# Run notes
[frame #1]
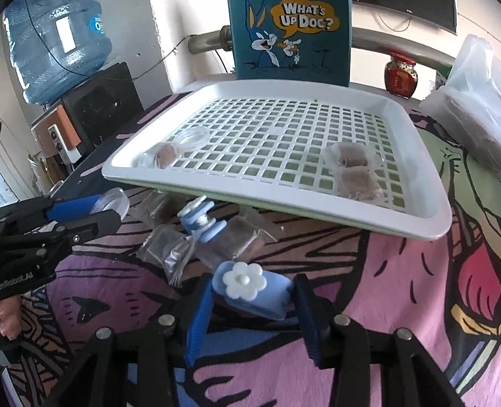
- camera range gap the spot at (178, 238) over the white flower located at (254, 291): 0.03 m
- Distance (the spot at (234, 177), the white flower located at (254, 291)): 0.11 m
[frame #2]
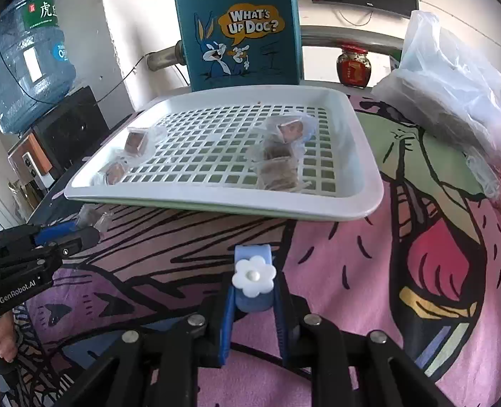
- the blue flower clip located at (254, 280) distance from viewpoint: 0.10 m
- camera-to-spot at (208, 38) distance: 0.38 m
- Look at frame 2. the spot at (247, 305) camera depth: 0.10 m
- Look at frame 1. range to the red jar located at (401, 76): 0.33 m
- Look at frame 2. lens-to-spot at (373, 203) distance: 0.11 m
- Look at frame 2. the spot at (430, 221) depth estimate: 0.13 m
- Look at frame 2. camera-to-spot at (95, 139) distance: 0.46 m
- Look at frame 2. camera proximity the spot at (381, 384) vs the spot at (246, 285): the spot at (381, 384)
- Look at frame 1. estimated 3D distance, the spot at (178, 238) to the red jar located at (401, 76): 0.52 m
